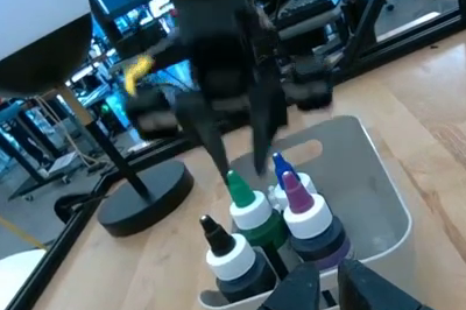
Do you need to move left to be aligned with the bottle @ (x=246, y=279)? True or false?

True

If the end effector travels 200 millimetres straight along where it's pointed, does it stop short of the bottle @ (x=246, y=279)? True or false?

False

Up or down in the image to point at the bottle @ (x=246, y=279)? Answer in a sentence.

In the camera picture, the jaws need to travel toward the bottle @ (x=246, y=279) by going down.

